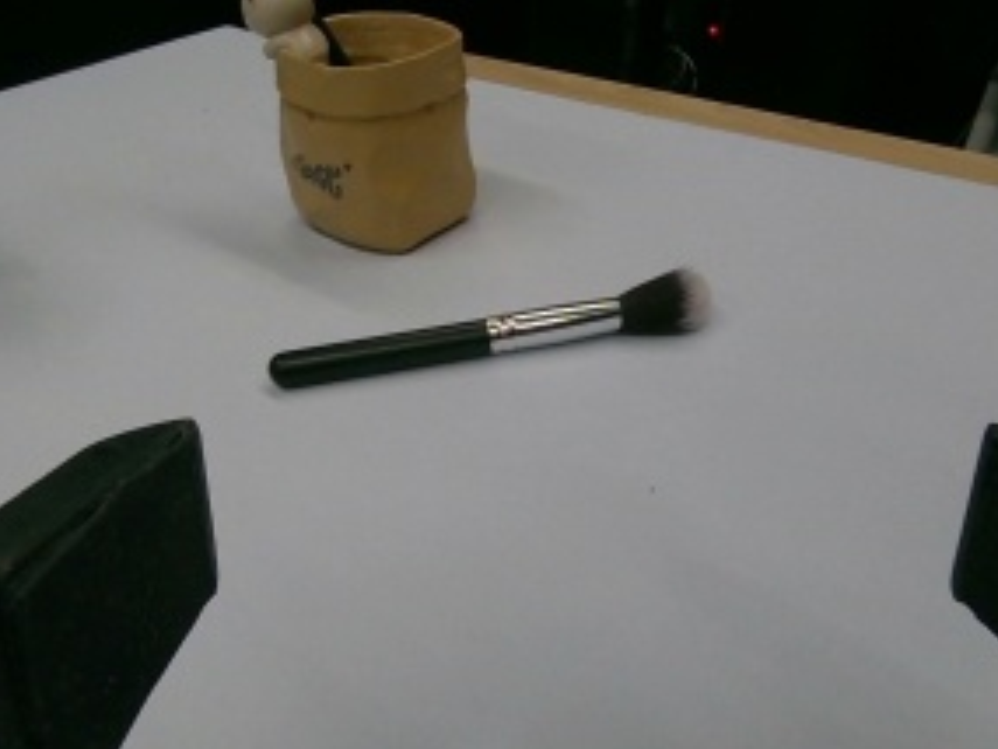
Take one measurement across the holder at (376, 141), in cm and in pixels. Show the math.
Actual span: about 7.9 cm
Edge pixels: (280, 146), (468, 121)
Span in pixels = sqrt((468 - 280)^2 + (146 - 121)^2) = 190 px
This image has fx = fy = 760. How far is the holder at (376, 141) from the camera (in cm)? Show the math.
Distance from the camera = focal length * actual span / span in pixels = 760 * 7.9 / 190 = 31.6 cm
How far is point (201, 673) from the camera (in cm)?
17.5
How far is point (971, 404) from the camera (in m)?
0.234
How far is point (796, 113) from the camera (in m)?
1.610
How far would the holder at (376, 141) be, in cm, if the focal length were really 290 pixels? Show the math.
Distance from the camera = focal length * actual span / span in pixels = 290 * 7.9 / 190 = 12.1 cm
